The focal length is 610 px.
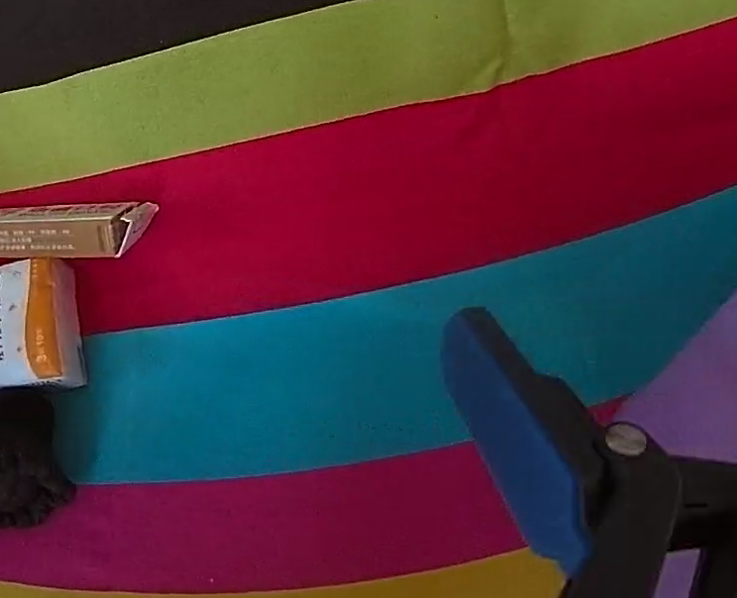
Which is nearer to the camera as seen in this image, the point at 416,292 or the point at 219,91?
the point at 219,91

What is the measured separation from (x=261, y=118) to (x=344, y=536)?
15.1cm

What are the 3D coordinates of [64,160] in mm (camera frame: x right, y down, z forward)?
(-120, -52, 216)

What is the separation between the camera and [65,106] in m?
0.202

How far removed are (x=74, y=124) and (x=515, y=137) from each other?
0.170 m

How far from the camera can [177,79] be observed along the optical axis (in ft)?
0.655

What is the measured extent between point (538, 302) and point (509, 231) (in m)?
0.030

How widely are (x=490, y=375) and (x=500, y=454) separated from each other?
0.014m

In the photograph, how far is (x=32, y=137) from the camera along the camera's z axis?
0.684ft

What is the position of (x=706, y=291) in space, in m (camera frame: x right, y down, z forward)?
(0.137, 0.006, 0.220)

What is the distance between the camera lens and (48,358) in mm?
200

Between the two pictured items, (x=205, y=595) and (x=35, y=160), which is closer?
(x=205, y=595)

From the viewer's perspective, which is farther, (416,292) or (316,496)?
(416,292)

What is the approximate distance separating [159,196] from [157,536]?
5.11 inches

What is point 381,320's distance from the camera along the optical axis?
22.8cm

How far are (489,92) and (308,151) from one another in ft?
0.234

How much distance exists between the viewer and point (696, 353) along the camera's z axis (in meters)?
0.210

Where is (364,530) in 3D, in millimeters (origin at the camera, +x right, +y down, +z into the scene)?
(2, 78, 197)

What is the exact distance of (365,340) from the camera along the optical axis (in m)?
0.226

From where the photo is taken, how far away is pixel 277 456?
0.686ft

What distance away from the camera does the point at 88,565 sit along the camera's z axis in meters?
0.190
